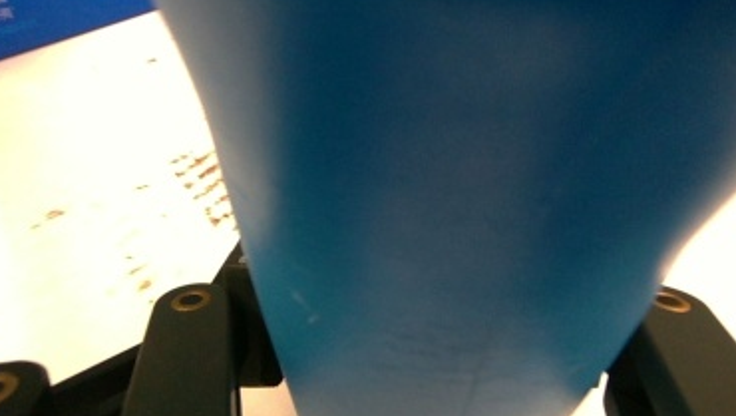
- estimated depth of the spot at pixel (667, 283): 7.3 in
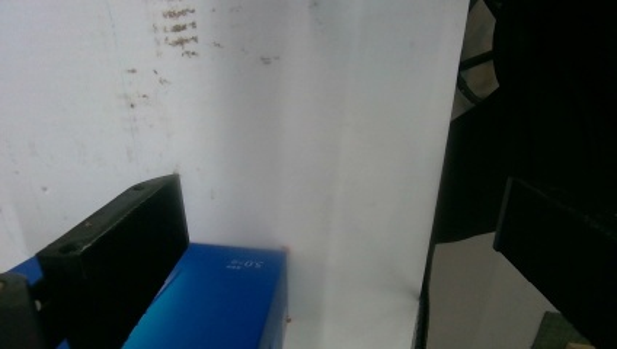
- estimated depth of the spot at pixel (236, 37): 10.6 in
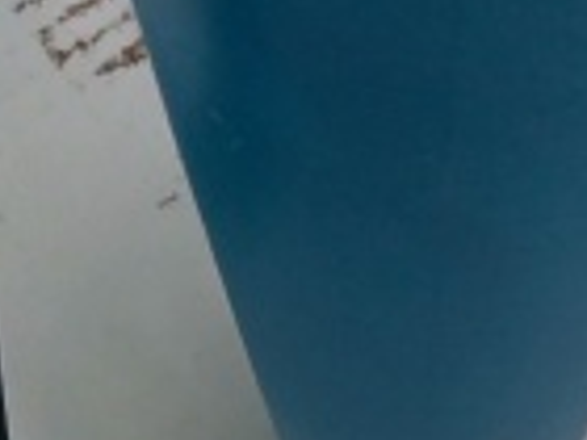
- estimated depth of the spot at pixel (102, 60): 9.0 in
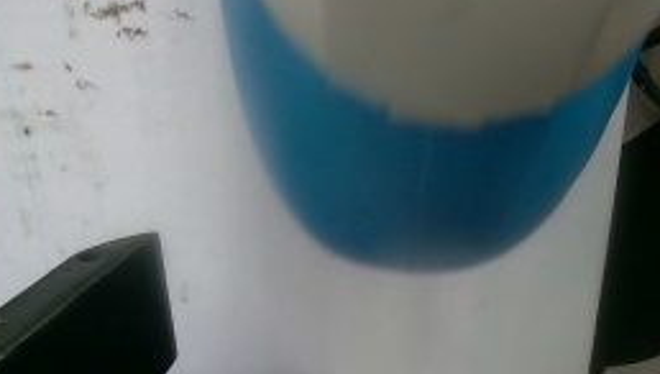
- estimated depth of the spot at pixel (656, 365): 36.6 in
